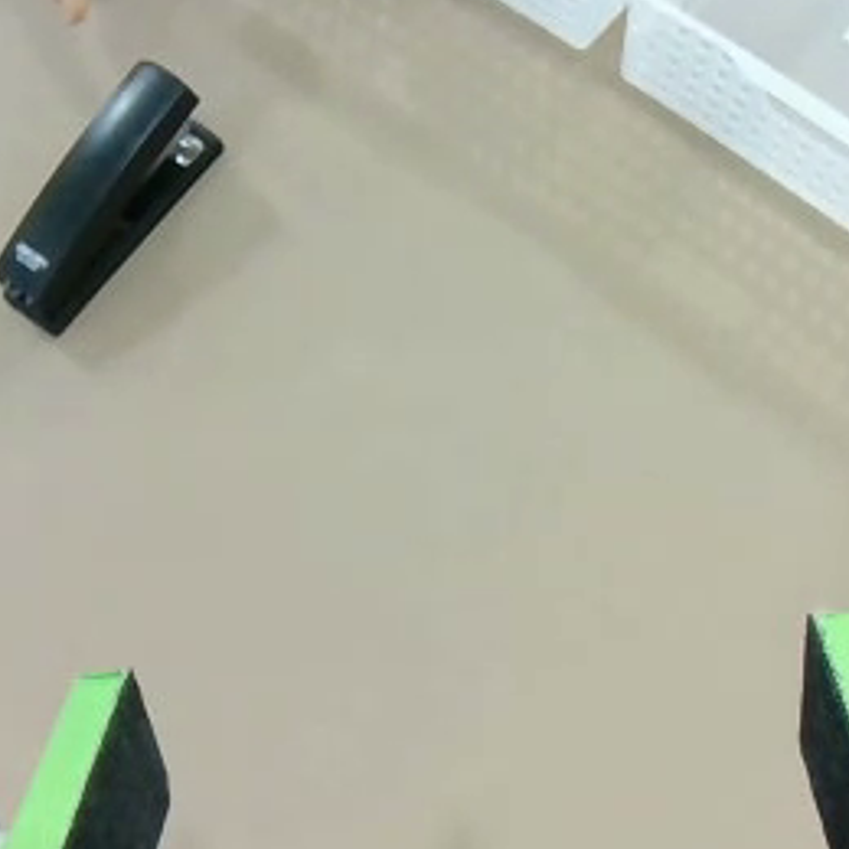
Q1. Suppose a robot must pull the black stapler, not push it, so it ends up further off-centre in the image. Which side of the black stapler should the gripper hold, right or left?
A1. Left

Q2. Would the black stapler be cut away before the middle if you cropped the photo bit by bit from its right side?
A2. No

